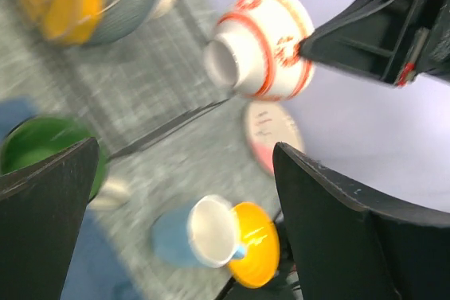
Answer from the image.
Query: Relative to the green bowl at (x=41, y=137), is the orange plate at (x=253, y=271) on the left or the right in the image?
(A) left (B) right
Result: (B)
Query: If the robot picked up the green bowl at (x=41, y=137), which way would it have to carry it in the image to reach the orange plate at (x=253, y=271), down or up?
(A) down (B) up
Result: (A)
Query: In terms of distance from the camera, is the green bowl at (x=41, y=137) closer or farther than the orange plate at (x=253, y=271)?
(A) farther (B) closer
Result: (B)
